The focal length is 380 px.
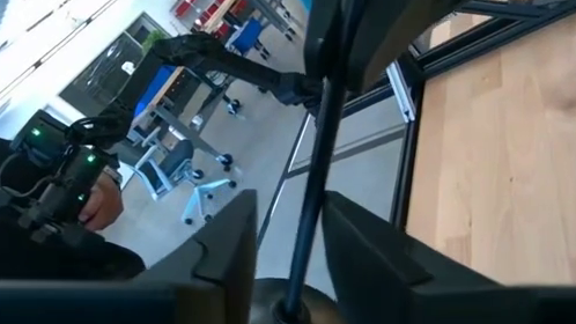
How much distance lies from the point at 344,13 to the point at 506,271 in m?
0.439

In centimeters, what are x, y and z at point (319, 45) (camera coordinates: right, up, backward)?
(0.7, 2.6, -8.4)

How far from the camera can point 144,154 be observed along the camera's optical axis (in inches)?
131.15

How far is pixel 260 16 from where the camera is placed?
4.836 metres

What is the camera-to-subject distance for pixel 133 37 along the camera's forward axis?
5.027 m

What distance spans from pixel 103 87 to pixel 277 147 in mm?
2932

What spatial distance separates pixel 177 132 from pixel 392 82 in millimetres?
3053

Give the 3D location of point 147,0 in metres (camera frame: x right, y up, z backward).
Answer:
(-2.022, 2.319, -5.125)

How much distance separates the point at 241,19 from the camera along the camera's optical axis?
4813mm

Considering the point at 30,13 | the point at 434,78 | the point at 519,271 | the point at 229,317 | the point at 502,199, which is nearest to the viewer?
the point at 229,317

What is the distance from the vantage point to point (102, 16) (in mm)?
4808

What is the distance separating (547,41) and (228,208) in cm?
68.8

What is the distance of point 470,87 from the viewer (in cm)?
66.2

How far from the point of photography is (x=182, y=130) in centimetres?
348.2

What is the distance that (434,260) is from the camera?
6.9 centimetres

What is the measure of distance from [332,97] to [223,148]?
14.118ft

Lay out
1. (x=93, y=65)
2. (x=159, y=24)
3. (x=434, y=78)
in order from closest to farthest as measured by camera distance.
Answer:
(x=434, y=78)
(x=93, y=65)
(x=159, y=24)

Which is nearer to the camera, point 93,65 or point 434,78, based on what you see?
point 434,78

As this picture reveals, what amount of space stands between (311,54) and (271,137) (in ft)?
11.416

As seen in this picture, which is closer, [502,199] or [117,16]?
[502,199]

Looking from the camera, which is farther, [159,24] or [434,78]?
[159,24]

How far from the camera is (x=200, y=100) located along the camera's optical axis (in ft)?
14.144

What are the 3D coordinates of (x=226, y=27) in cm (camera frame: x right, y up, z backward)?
(-81.4, 176.4, -477.5)
